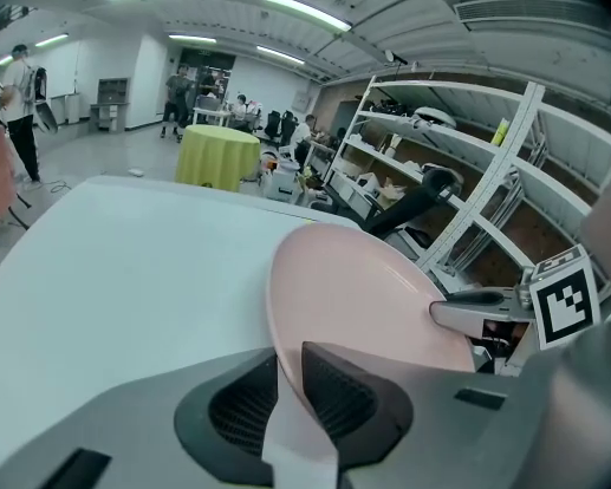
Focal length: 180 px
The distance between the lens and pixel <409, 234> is 134 centimetres.
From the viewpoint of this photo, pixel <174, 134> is 328 centimetres away.
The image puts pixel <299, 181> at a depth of 233 centimetres.
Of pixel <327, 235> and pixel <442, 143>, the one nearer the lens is pixel <327, 235>.
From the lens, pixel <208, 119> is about 349 centimetres away.
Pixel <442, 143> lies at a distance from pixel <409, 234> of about 102 centimetres.
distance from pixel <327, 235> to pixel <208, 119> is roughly 504 centimetres
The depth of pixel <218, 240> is 22 centimetres.
